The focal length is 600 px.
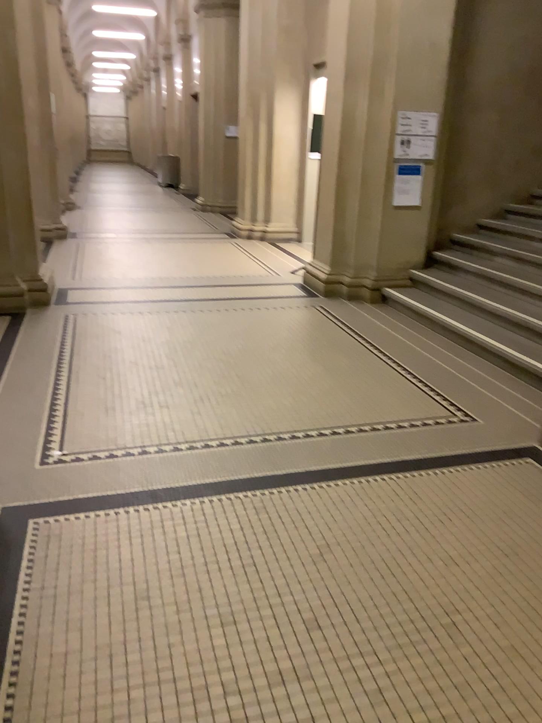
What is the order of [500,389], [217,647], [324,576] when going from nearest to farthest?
[217,647] < [324,576] < [500,389]

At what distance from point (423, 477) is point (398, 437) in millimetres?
411

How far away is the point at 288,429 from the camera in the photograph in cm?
333

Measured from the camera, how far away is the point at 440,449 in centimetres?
317

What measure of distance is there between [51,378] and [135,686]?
2.53 m

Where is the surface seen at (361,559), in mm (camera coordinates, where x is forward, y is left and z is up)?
(2305, -352, -791)

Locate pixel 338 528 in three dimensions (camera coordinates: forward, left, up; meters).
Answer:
(2.49, -0.29, -0.73)

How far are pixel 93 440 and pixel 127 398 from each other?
546 millimetres

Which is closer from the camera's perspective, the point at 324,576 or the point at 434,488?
the point at 324,576

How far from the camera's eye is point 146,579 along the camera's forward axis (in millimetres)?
2152

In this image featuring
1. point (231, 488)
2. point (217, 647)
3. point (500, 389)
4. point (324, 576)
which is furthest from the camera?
point (500, 389)

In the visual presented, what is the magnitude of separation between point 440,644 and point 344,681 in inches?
14.2

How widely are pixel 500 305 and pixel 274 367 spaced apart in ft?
6.75

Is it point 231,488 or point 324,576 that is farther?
point 231,488

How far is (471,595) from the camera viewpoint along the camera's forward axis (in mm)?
2133

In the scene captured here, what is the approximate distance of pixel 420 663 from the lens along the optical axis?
6.03ft

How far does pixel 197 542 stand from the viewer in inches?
93.0

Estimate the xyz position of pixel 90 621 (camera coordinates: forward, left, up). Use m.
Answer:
(1.95, 0.59, -0.87)

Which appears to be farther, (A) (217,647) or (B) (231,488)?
(B) (231,488)

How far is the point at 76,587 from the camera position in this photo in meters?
2.10

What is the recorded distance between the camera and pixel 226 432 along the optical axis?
10.7 feet

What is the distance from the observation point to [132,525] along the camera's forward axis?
245cm

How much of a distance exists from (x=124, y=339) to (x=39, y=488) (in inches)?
82.0
